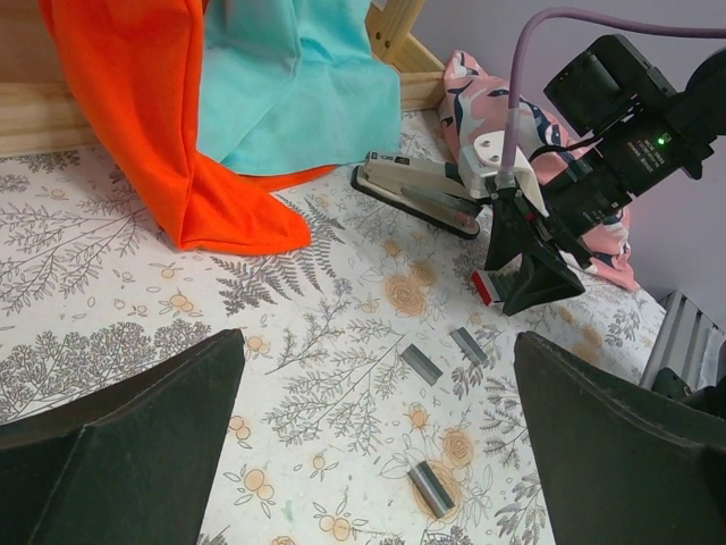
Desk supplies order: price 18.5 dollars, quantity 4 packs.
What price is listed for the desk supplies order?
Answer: 18.5 dollars
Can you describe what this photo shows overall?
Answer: A black robot gripper reaches over a white surface printed with plants and flowers, near a stapler and a few small grey strips. Orange and teal cloths hang over a wooden frame at the top left, and a pink patterned cloth is at the right. Dark gripper fingers show at the bottom edge of the view.
Give the depth of the stapler near (420, 191) relative to the camera. Use cm.
Answer: 51.6 cm.
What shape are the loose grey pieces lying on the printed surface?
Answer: Small, narrow rectangles
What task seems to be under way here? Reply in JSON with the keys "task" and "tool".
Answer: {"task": "handling a small red-edged item near a stapler", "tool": "black robot gripper"}
How far from the camera would you say the point at (622, 162) is (cm)?
Answer: 38.5 cm.
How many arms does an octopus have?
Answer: Eight
